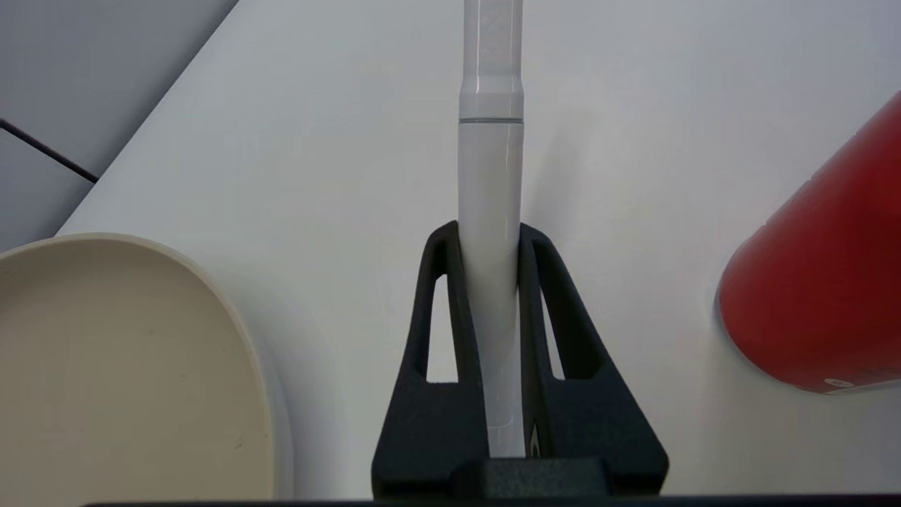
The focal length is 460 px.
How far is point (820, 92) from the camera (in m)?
0.191
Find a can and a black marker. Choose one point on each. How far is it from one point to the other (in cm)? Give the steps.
Can: at (823, 281), depth ≈ 10.7 cm
Black marker: at (490, 175), depth ≈ 11.0 cm
Difference in the image plane ≈ 8.3 cm
Depth difference = 11.0 - 10.7 = 0.3 cm
Total distance = √(difference in the image plane² + depth difference²) = √(8.3² + 0.3²) = 8.3 cm
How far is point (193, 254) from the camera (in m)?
0.227
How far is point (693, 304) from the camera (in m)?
0.167
